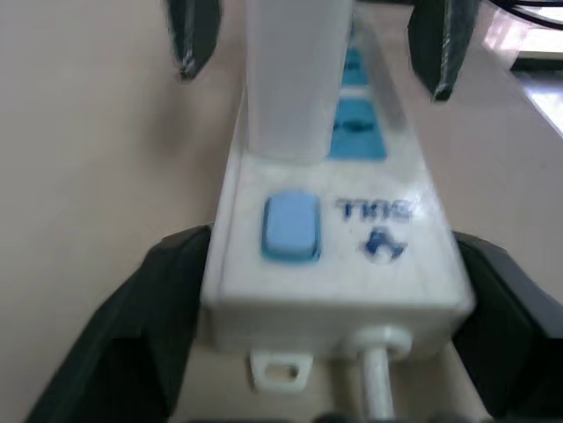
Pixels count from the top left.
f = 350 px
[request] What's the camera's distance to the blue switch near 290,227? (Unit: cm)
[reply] I'd say 8.0 centimeters.
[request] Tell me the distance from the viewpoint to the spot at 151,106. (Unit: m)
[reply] 0.168 meters.
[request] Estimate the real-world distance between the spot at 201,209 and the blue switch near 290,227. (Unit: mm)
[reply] It comes to 56 millimeters.
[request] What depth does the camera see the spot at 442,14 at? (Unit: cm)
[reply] About 9.3 centimeters from the camera.
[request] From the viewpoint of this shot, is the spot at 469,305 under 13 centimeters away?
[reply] yes
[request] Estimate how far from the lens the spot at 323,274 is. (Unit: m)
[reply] About 0.076 meters from the camera.
